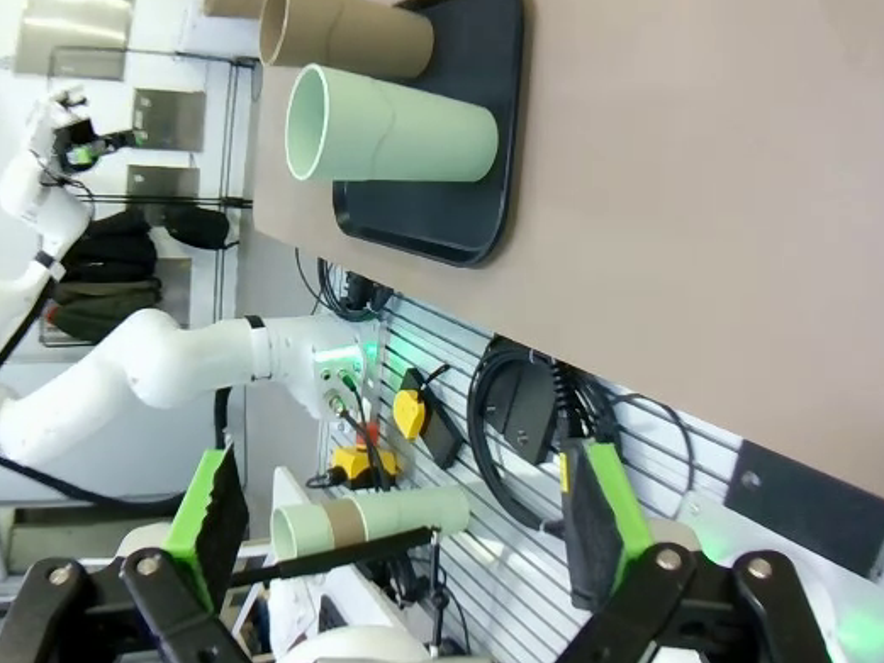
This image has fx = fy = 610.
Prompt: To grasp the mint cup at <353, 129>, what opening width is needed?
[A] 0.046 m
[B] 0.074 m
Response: B

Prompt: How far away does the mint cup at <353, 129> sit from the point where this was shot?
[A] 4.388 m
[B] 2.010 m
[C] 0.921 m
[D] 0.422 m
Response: D

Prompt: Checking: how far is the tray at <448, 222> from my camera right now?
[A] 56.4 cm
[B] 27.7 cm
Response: A

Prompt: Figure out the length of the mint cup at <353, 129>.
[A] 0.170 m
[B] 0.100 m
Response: A

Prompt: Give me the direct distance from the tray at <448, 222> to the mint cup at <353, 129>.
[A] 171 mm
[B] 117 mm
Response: A

